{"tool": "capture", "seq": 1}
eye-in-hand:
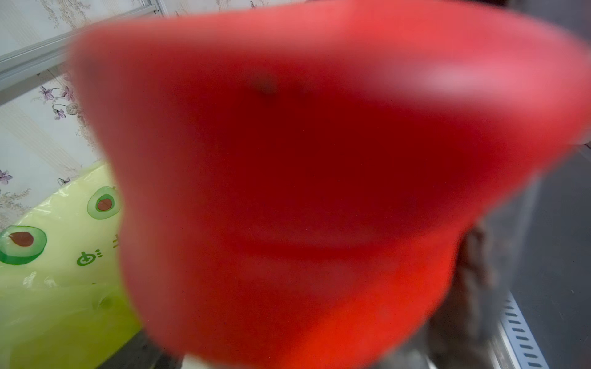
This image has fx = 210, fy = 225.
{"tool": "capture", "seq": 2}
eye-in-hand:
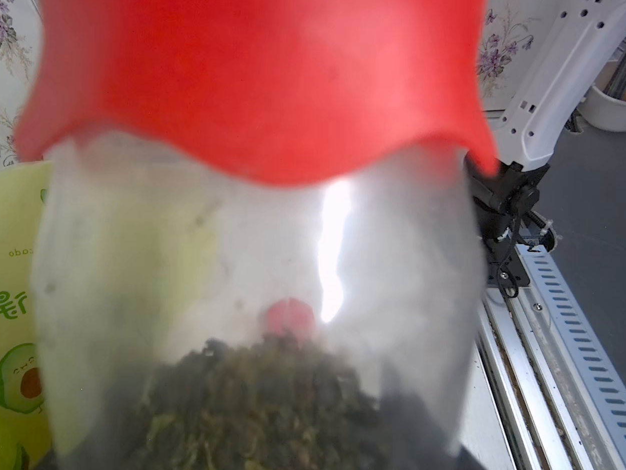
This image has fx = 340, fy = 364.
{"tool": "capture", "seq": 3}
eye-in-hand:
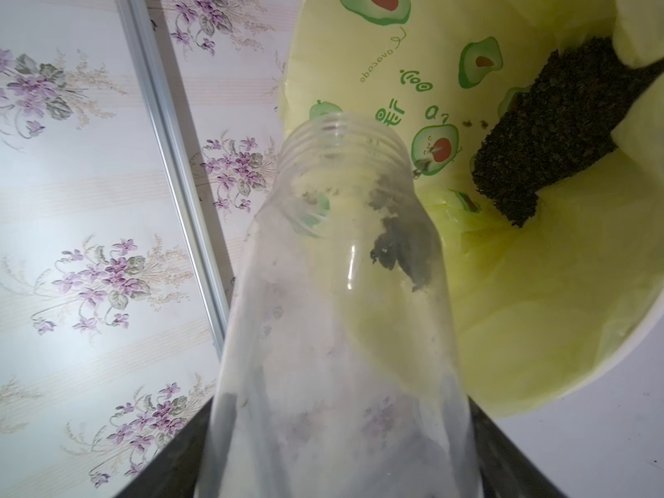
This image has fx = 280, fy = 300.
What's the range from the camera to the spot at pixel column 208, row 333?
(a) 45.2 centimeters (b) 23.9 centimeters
(a)
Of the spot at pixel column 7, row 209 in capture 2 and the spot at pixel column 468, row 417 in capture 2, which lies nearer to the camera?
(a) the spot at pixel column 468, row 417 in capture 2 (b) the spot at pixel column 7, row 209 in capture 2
(b)
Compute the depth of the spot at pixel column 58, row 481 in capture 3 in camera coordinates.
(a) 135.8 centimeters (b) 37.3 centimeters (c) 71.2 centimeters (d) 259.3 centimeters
(b)
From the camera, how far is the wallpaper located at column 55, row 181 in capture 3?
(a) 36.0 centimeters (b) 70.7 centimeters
(a)
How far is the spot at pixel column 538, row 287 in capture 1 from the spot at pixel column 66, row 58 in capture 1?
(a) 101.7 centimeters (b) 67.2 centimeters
(a)
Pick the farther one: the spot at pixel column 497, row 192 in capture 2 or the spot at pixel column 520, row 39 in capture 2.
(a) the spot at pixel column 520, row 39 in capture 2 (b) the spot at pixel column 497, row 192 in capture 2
(a)
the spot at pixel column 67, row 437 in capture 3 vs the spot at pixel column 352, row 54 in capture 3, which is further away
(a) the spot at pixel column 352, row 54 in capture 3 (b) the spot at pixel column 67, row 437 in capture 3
(b)
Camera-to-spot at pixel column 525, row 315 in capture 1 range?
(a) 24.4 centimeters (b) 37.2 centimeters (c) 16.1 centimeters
(b)
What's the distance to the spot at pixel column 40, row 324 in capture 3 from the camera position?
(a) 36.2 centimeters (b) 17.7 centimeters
(a)
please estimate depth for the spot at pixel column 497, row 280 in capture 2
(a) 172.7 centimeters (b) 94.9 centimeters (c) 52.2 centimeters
(c)
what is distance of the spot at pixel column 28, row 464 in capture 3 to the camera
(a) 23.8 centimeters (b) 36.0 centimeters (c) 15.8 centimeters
(b)
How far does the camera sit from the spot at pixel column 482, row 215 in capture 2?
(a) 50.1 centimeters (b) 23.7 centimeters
(a)
